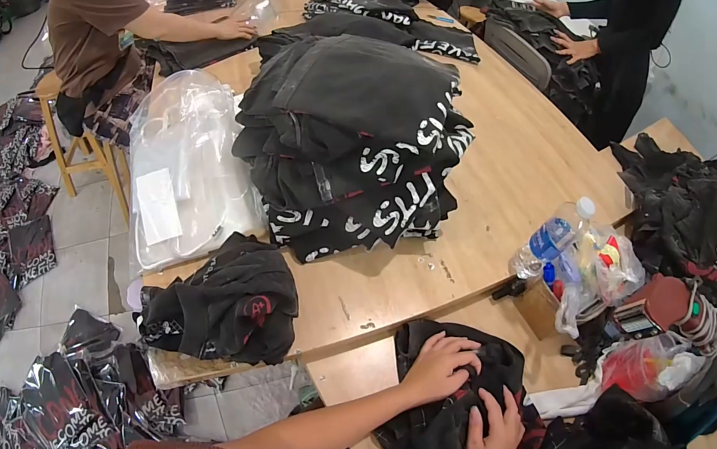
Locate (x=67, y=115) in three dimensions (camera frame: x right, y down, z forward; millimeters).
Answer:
(-838, -296, 739)

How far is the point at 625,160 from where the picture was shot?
38.18 inches

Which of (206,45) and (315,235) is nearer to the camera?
(315,235)

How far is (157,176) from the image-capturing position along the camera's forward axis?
0.58 meters

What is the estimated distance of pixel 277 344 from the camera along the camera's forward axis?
1.472 ft

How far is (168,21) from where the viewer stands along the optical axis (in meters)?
0.75

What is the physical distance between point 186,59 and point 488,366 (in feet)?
3.52

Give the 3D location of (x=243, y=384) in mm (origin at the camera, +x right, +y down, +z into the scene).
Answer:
(-403, 574, 1140)

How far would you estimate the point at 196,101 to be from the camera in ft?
2.14

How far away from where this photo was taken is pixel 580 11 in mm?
1086

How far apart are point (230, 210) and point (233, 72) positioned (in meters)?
0.50

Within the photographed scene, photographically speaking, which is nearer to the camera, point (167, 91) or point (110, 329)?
point (167, 91)

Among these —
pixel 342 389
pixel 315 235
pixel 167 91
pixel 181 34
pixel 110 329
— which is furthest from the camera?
pixel 110 329

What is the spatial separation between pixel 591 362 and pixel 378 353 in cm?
42.8

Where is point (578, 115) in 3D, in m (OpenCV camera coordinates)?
(0.864, -0.406, 1.153)

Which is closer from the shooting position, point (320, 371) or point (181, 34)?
point (320, 371)

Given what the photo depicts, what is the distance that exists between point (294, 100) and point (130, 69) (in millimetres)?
666

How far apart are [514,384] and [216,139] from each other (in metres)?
0.67

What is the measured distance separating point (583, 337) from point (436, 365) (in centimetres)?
33.5

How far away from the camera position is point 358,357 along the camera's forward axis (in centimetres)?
53.8

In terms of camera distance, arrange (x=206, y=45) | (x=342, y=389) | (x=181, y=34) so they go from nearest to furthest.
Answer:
(x=342, y=389) → (x=181, y=34) → (x=206, y=45)

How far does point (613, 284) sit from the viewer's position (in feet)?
1.66

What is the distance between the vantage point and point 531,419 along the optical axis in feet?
1.51
